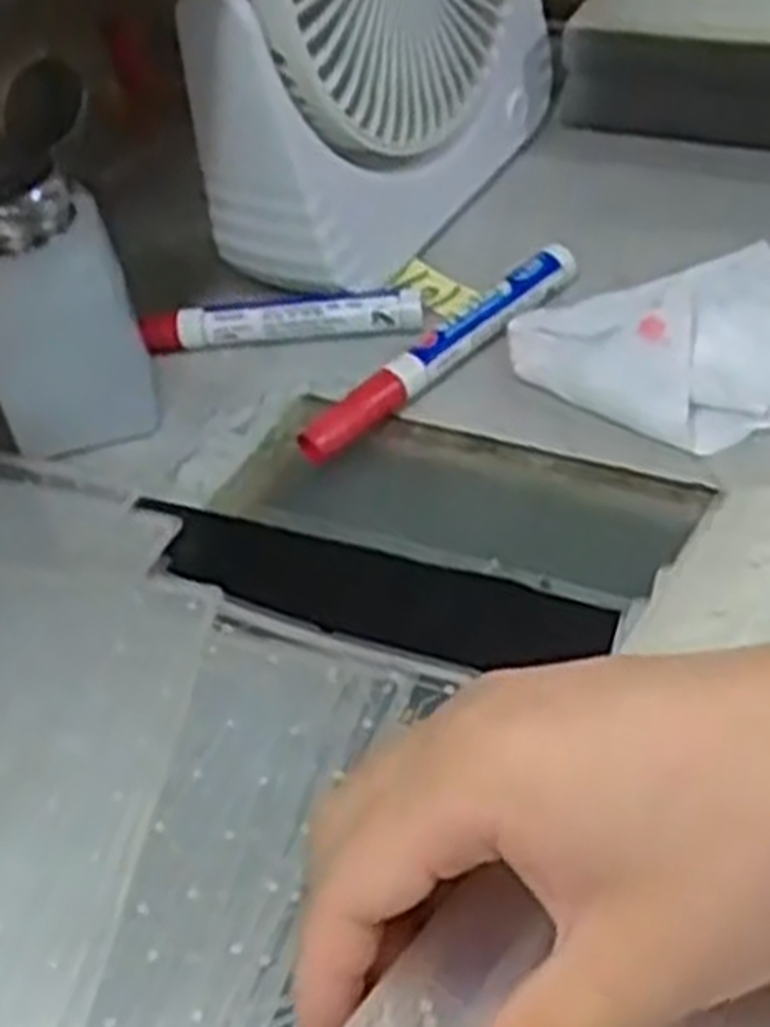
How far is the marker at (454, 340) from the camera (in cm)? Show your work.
Opposite edges: (303, 453), (573, 254)
True size across the line of sight: about 12.6 cm
Apparent size = sqrt((573 - 303)^2 + (453 - 254)^2) = 335 px
Focal length: about 1320 px
Depth = focal length * true size / apparent size = 1320 * 12.6 / 335 = 49.6 cm
